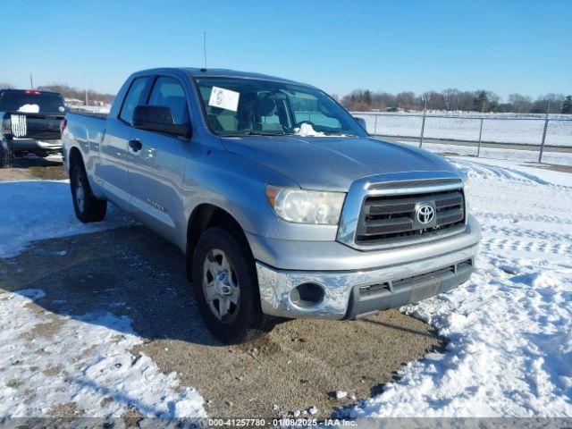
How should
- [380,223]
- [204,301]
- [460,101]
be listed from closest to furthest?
[380,223]
[204,301]
[460,101]

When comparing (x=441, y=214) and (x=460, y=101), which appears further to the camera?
(x=460, y=101)

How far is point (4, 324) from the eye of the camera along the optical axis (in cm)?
335

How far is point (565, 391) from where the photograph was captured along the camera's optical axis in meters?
2.72

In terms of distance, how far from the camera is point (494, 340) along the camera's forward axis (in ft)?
10.7

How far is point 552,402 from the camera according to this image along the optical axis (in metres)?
2.63

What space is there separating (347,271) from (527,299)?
7.17 ft

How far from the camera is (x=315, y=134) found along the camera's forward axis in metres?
3.87

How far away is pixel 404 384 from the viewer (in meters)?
2.78

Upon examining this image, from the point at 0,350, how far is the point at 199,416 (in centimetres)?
152

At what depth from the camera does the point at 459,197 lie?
3285 mm

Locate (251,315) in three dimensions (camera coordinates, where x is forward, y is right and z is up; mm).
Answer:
(2871, -215, -628)

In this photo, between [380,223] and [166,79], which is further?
[166,79]

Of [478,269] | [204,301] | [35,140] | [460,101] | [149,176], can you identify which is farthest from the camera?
[460,101]

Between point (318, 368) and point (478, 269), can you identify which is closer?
point (318, 368)

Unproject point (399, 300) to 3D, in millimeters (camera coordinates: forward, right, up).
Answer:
(2846, 700, -534)

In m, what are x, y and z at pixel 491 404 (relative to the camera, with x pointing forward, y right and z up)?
(2.61, 1.16, -1.08)

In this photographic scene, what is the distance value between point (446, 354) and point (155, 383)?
1.92 meters

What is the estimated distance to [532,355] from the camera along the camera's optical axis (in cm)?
310

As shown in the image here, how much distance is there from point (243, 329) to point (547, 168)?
13258 mm

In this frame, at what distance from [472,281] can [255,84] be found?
2.75 m

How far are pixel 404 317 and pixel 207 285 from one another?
5.35 ft

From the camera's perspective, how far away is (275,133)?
3.69 m
